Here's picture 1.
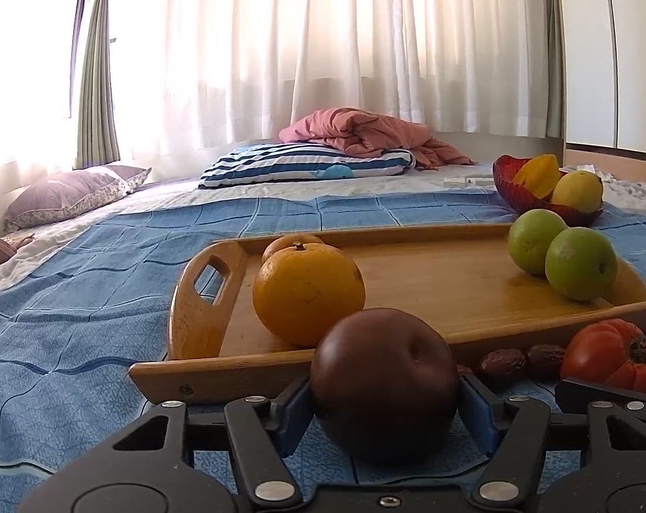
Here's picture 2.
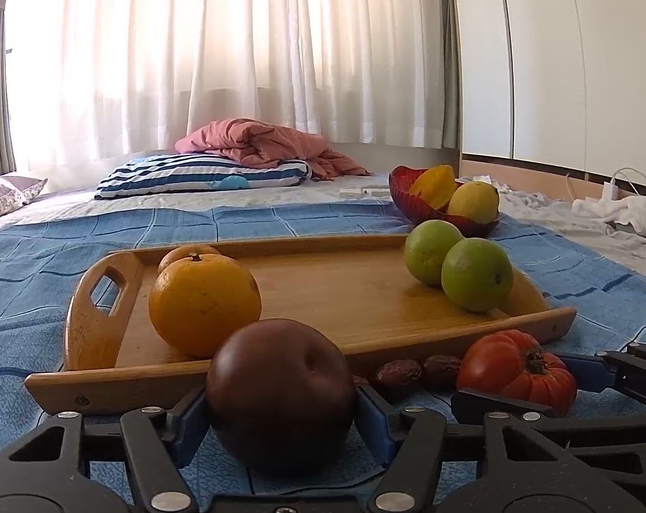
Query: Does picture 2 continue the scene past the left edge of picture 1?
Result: no
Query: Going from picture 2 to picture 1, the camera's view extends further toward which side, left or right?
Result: left
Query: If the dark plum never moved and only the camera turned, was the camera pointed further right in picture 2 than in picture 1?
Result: yes
